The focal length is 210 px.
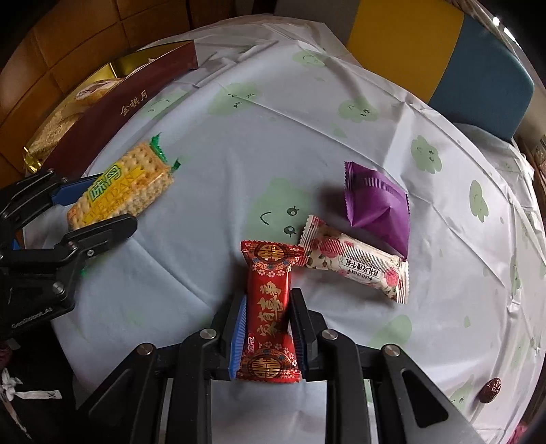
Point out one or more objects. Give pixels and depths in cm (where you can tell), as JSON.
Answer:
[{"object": "purple pouch", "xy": [375, 205], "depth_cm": 11.5}, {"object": "red candy bar", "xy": [270, 307], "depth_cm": 10.5}, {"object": "small dark-red date", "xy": [490, 389]}]

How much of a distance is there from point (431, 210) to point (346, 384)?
17.3 centimetres

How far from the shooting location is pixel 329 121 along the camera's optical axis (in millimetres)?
176

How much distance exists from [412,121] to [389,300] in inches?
8.94

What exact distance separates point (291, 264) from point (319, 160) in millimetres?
93

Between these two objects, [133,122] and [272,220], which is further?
[133,122]

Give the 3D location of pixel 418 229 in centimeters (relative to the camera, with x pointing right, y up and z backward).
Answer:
(12.3, 0.8, -14.1)

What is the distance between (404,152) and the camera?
16.9 cm

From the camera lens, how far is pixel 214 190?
0.475 feet

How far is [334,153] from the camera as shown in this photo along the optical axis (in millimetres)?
162

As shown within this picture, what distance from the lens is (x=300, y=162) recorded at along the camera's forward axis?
156mm

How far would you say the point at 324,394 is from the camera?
3.81 inches

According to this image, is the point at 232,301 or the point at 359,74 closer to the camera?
the point at 232,301

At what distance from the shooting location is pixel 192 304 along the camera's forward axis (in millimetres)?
116

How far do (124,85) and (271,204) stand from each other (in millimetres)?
219

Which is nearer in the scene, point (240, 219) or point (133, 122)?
point (240, 219)

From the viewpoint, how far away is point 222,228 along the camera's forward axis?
13.5 centimetres

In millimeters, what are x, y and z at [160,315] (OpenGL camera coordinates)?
(-67, -48, -112)
